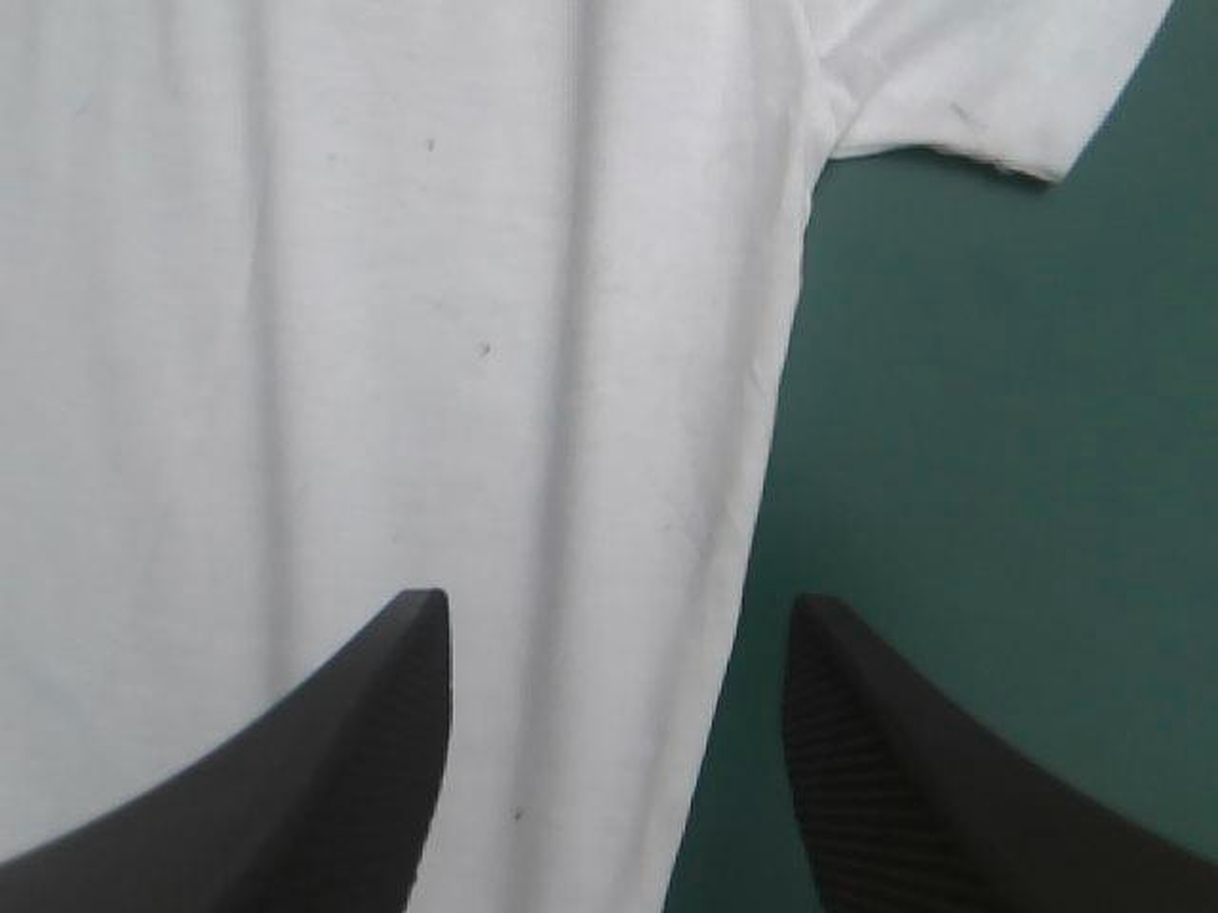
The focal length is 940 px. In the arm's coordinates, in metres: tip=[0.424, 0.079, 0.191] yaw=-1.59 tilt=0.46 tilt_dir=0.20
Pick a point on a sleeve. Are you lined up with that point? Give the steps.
Sleeve: at (971, 97)
Where the gripper would land: (655, 584)
Gap right in the picture: about 0.075 m
Gap up in the picture: about 0.120 m
Picture right, in the arm's axes = (cos(yaw), sin(yaw)) = (cos(-1.59), sin(-1.59)) = (-0.019, -1.000)
Picture up, in the arm's axes = (-sin(yaw), cos(yaw)) = (1.000, -0.019)
Move = gap right * picture right + gap up * picture up = 0.075 * (-0.019, -1.000) + 0.120 * (1.000, -0.019) = (0.119, -0.077) m
Goal = tip + move = (0.424, 0.079) + (0.119, -0.077) = (0.543, 0.002) m
Distance to move = sqrt(0.119^2 + (-0.077)^2) = 0.142 m
Lined up (within 0.02 m)? 0.142 >= 0.02, so no
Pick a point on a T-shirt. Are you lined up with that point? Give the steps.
T-shirt: at (345, 284)
Where the gripper would land: (655, 584)
Gap right in the picture: about -0.080 m
Gap up in the picture: about 0.072 m
Picture right, in the arm's axes = (cos(yaw), sin(yaw)) = (cos(-1.59), sin(-1.59)) = (-0.019, -1.000)
Picture up, in the arm's axes = (-sin(yaw), cos(yaw)) = (1.000, -0.019)
Move = gap right * picture right + gap up * picture up = -0.080 * (-0.019, -1.000) + 0.072 * (1.000, -0.019) = (0.074, 0.079) m
Goal = tip + move = (0.424, 0.079) + (0.074, 0.079) = (0.498, 0.158) m
Distance to move = sqrt(0.074^2 + 0.079^2) = 0.108 m
Lined up (within 0.02 m)? 0.108 >= 0.02, so no
